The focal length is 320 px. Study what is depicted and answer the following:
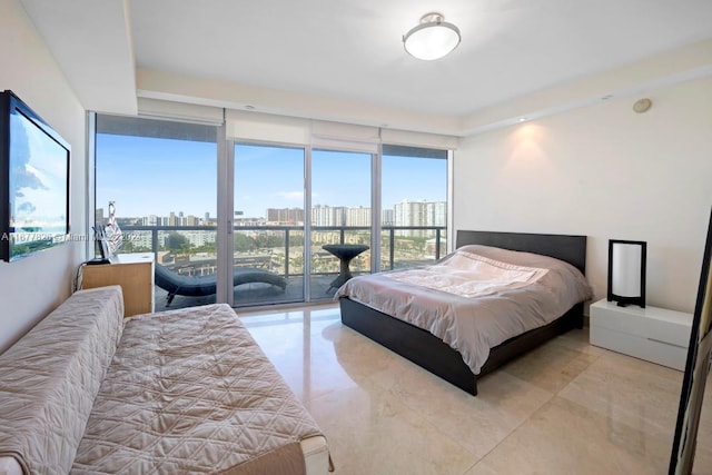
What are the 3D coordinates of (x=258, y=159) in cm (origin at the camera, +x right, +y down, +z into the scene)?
(-123, -99, 411)

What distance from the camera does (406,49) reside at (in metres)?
2.47

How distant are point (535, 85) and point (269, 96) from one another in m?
2.90

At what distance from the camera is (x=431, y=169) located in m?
5.32

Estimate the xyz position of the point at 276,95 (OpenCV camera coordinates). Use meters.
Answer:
(-0.89, -1.60, 3.64)

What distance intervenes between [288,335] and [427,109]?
3.33m

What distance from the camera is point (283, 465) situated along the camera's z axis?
3.31 feet

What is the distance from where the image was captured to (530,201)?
165 inches

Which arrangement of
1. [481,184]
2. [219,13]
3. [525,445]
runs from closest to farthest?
[525,445] → [219,13] → [481,184]

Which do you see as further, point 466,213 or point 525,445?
point 466,213

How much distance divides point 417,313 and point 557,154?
2.81 metres

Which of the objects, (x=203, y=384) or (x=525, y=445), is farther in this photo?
(x=525, y=445)

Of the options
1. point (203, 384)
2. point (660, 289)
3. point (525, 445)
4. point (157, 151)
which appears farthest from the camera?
point (157, 151)

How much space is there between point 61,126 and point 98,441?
2.20m

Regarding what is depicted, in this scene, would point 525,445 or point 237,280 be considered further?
point 237,280

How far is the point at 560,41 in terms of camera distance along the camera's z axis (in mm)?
2615

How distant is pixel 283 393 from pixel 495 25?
2.76m

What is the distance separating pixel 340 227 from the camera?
4629 mm

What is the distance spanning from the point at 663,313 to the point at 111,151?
18.4ft

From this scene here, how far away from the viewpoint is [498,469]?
5.15ft

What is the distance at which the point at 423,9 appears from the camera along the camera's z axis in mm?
2193

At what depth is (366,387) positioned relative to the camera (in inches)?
91.3

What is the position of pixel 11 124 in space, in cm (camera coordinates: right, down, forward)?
(-136, -45, 128)
